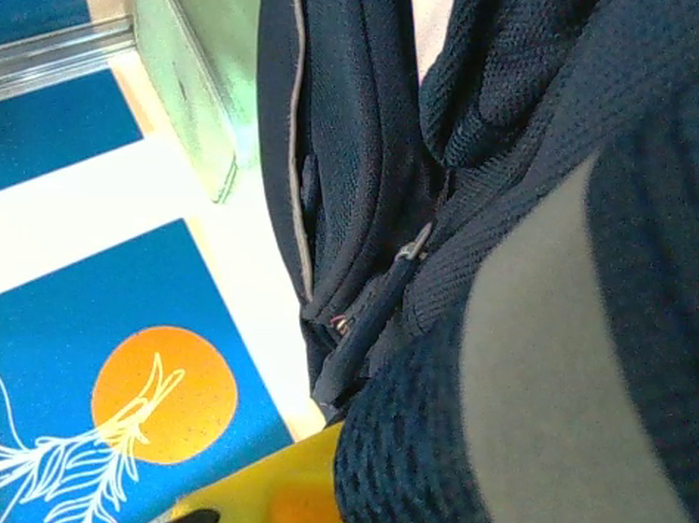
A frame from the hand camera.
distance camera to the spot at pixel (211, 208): 74 cm
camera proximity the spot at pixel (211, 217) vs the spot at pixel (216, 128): the spot at pixel (216, 128)
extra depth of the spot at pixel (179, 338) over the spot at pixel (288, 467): 64 cm
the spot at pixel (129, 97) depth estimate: 73 cm
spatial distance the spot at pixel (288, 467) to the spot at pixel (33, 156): 73 cm
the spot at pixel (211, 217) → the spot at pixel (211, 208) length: 1 cm
